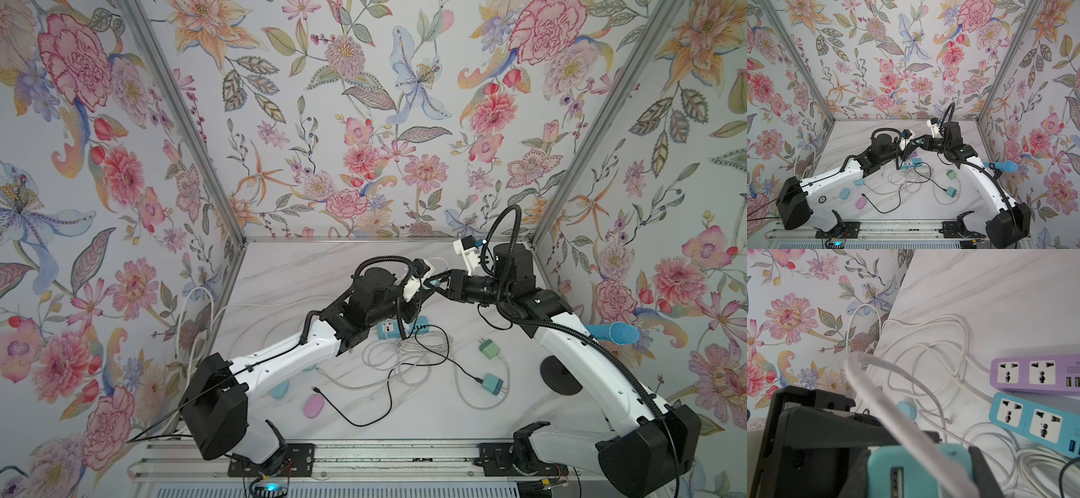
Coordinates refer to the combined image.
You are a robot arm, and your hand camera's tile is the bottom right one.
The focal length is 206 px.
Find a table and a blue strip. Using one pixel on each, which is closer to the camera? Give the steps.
Table: pixel (1068, 283), depth ≈ 34.4 cm
Blue strip: pixel (1061, 433), depth ≈ 26.4 cm
Comparison: 26.4 < 34.4
Closer: blue strip
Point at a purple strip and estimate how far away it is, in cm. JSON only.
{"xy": [1054, 375], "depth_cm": 29.0}
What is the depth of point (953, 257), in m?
0.597
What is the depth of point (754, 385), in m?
0.637
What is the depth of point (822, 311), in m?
0.705
